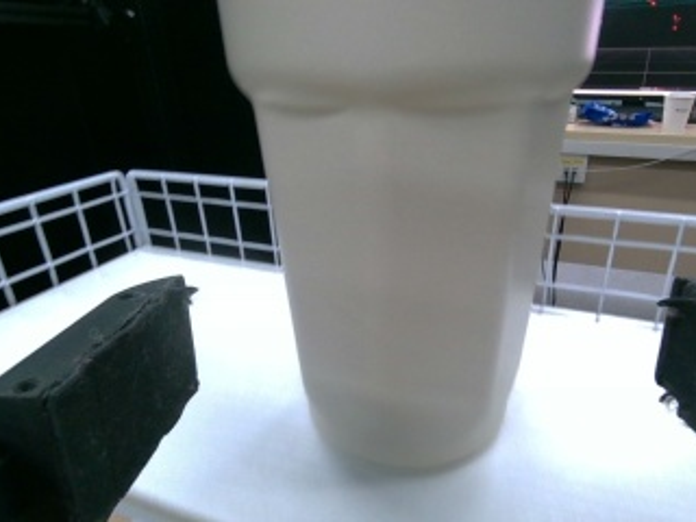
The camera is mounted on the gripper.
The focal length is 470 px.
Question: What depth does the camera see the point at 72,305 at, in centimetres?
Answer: 26.4 cm

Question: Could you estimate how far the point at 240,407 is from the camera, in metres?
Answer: 0.175 m

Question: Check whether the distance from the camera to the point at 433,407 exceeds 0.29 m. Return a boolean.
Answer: False

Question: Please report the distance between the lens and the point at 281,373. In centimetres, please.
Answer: 19.3 cm

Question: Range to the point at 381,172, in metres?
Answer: 0.106 m

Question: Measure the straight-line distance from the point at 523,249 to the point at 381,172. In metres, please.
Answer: 0.044 m

